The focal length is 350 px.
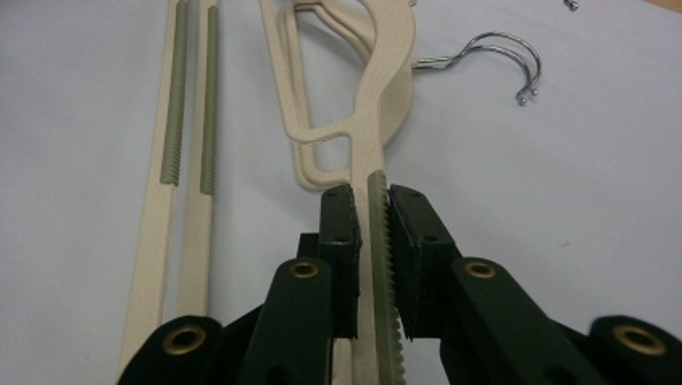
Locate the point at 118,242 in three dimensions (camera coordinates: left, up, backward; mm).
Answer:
(105, -24, -163)

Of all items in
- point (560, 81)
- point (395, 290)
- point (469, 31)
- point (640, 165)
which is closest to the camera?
point (395, 290)

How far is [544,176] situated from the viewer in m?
0.184

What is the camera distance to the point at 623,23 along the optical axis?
9.70 inches

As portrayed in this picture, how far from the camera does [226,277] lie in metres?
0.156

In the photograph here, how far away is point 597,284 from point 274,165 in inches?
6.42

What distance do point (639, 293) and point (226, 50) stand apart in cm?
26.1

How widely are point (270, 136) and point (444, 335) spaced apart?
0.489 ft

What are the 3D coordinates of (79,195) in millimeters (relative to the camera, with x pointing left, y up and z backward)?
(133, -2, -175)

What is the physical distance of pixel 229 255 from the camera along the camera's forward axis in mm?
161

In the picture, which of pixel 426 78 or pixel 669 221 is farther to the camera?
pixel 426 78

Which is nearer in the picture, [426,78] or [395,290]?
[395,290]

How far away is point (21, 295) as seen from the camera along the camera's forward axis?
0.150m

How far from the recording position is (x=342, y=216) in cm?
8.6

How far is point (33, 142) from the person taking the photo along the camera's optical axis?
0.191m

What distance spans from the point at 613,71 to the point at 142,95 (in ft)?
0.968

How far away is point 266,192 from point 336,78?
0.089 m

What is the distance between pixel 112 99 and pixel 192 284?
0.133 m

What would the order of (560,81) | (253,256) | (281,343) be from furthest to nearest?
(560,81) → (253,256) → (281,343)

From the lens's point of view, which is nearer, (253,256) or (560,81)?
(253,256)

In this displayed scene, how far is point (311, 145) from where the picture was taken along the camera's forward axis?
190 mm

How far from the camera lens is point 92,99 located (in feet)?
0.683

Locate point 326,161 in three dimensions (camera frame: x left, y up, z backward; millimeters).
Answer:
(8, 16, -187)
